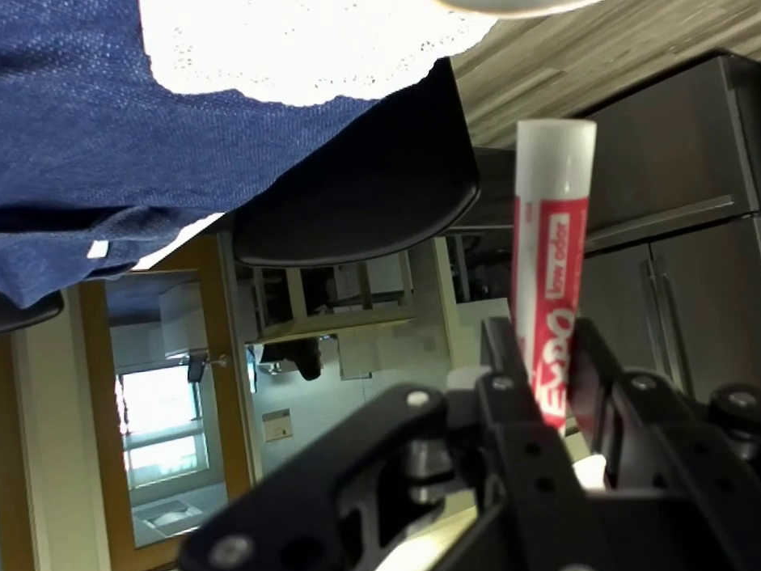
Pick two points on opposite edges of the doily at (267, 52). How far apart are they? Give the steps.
Physical span ≈ 23.4 cm
Edges: (146, 52), (458, 52)
Apparent span = 458 − 146 = 312 px
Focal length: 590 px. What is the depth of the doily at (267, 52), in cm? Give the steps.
Distance from the camera = focal length × physical span / apparent span = 590 × 23.4 / 312 = 44.2 cm
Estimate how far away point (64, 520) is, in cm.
370.4
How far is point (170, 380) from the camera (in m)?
4.549
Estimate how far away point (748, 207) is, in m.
2.843
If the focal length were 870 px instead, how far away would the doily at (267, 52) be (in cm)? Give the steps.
Distance from the camera = focal length × physical span / apparent span = 870 × 23.4 / 312 = 65.2 cm
